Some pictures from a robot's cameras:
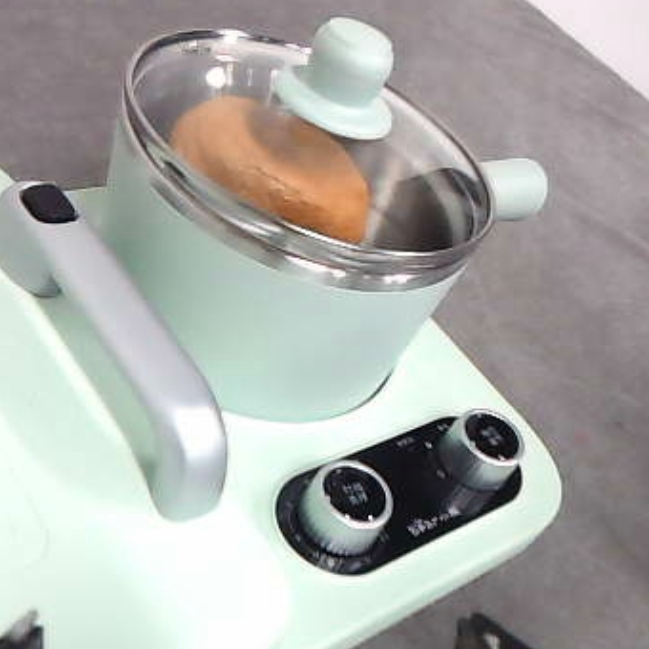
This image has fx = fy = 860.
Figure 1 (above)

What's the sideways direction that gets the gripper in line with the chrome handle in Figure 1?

left

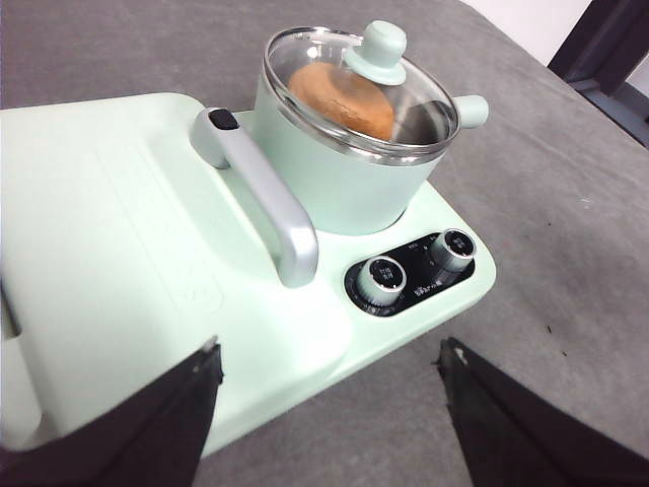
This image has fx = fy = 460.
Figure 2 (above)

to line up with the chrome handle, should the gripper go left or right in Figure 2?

left

